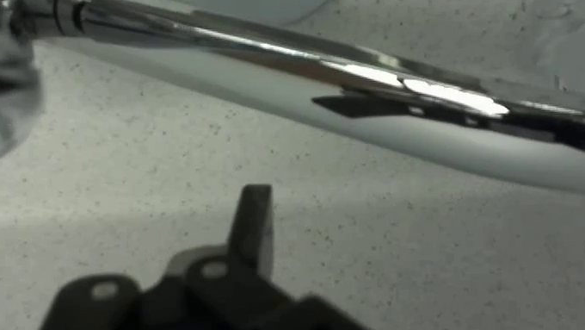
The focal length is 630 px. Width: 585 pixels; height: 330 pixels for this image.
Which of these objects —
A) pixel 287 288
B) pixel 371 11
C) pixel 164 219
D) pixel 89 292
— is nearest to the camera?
pixel 89 292

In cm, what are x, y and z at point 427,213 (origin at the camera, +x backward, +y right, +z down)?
(-33.0, 7.1, 2.5)

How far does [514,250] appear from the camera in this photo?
12.48 inches

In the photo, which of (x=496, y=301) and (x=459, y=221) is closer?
(x=496, y=301)

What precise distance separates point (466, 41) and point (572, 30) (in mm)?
44

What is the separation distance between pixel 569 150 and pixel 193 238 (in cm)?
20.4

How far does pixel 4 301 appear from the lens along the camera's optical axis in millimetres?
279

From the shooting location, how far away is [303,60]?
0.147 meters

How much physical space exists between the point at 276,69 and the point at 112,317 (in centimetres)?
7.0

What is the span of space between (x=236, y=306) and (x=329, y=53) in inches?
2.61

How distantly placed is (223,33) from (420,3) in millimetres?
134

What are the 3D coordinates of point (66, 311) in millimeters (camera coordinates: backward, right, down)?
(-106, -37, 24)

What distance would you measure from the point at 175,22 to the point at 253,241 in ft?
0.195

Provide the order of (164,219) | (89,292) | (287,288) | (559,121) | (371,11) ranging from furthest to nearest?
(164,219), (287,288), (371,11), (559,121), (89,292)

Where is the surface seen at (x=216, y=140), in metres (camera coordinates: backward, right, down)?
(-0.296, -0.035, -0.012)

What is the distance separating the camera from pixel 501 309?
293mm

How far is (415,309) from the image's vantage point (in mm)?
290

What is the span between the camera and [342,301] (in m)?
0.290

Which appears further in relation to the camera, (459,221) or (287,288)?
(459,221)

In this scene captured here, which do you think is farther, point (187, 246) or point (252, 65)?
point (187, 246)

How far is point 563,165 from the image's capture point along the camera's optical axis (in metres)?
0.144

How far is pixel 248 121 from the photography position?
291 millimetres

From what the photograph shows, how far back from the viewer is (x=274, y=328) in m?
0.094
